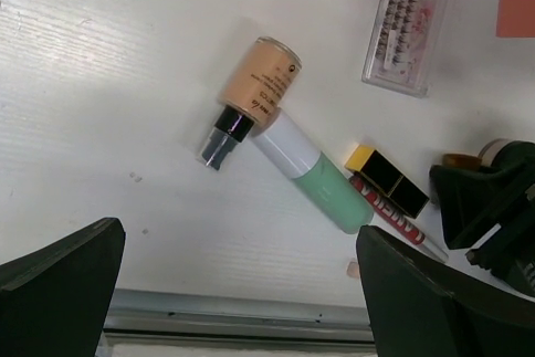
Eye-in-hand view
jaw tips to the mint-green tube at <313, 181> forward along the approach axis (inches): 4.8
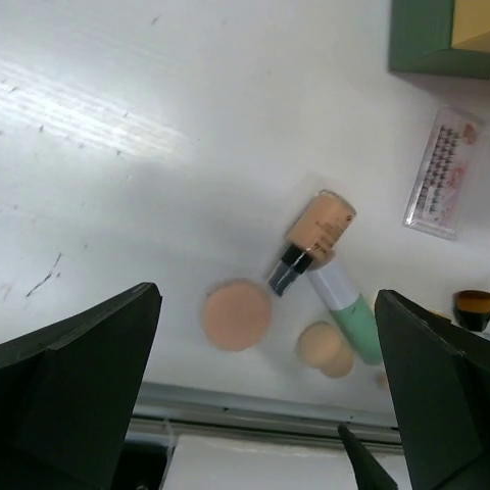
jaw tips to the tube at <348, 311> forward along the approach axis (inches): 3.9
